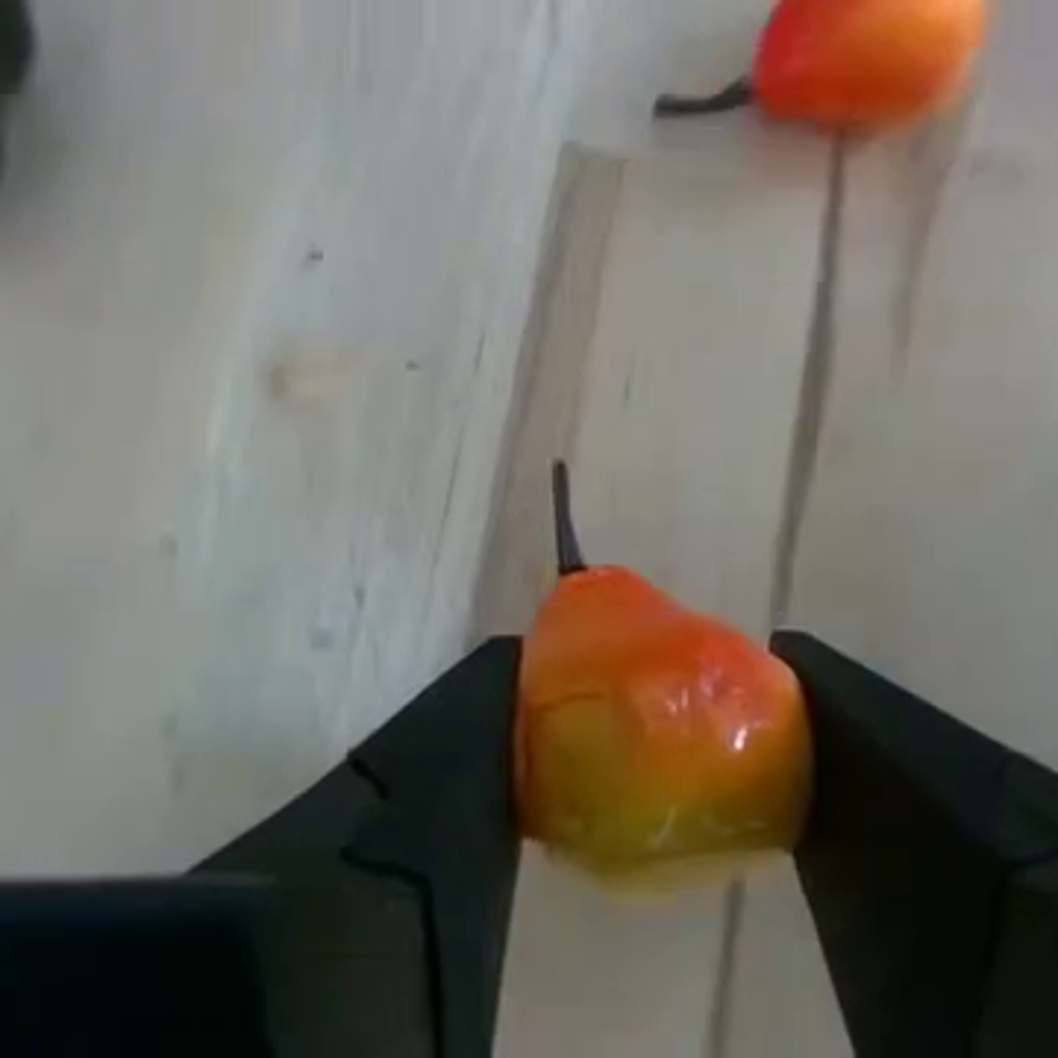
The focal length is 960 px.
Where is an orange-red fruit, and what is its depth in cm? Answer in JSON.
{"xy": [865, 60], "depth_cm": 13.7}
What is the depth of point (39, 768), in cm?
13.3
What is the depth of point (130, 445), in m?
0.140
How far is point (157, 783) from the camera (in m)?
0.133
